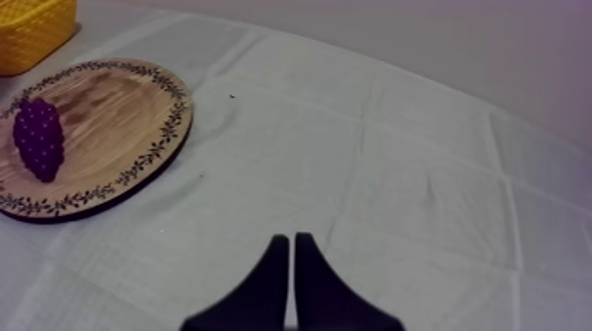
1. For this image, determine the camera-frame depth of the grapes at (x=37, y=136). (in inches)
9.9 inches
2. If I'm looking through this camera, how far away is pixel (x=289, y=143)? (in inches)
15.2 inches
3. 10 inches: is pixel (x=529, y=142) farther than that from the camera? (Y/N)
Y
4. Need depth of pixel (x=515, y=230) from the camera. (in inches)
14.5 inches
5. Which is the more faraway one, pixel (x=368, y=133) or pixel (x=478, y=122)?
pixel (x=478, y=122)
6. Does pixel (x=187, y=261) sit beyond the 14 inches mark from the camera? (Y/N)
N
